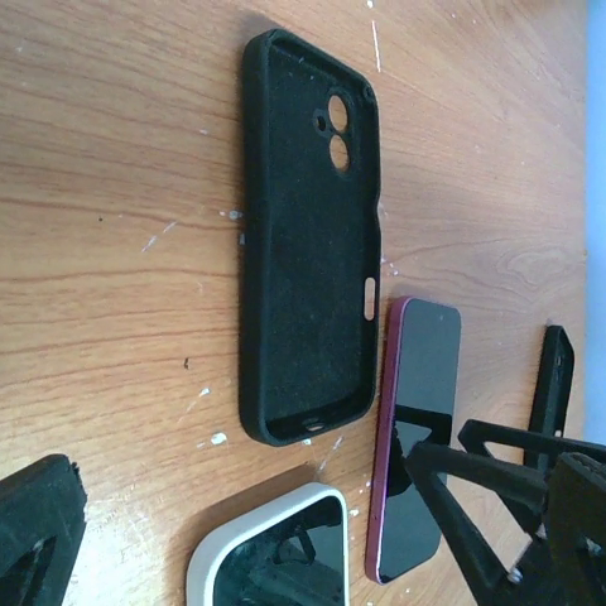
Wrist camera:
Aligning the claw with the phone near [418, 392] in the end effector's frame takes 57 mm to the right and 82 mm down.
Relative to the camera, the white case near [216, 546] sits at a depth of 160 mm.
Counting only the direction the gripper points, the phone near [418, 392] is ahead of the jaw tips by 149 mm.
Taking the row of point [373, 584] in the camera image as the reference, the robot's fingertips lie above it.
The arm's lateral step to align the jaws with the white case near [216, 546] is 31 mm to the left.
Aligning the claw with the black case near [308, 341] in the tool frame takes 2 mm to the left and 26 mm down.
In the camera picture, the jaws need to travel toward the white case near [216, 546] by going down.
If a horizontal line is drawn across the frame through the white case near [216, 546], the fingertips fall above it.
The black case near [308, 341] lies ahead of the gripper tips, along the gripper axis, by 104 mm.
